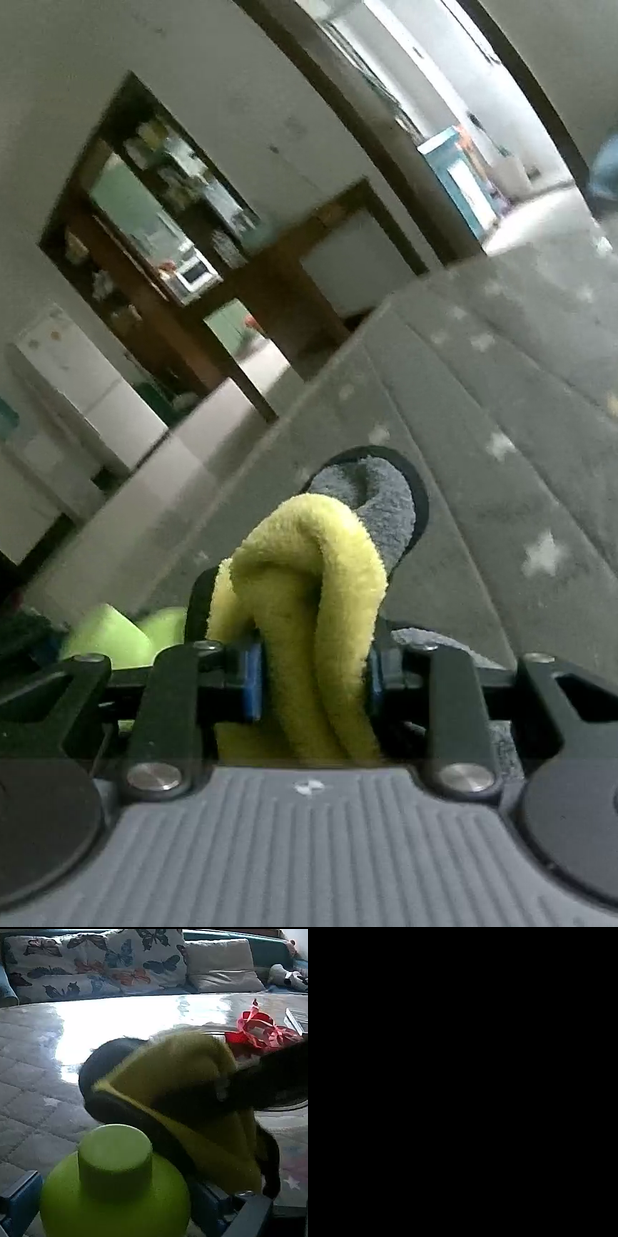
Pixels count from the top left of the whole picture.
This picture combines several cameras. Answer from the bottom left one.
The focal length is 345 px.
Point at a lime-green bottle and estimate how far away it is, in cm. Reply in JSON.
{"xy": [113, 1213], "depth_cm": 10.4}
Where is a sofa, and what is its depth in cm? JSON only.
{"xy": [113, 932], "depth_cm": 188.0}
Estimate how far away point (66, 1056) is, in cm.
46.8
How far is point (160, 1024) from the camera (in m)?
0.588
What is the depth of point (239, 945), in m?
2.140
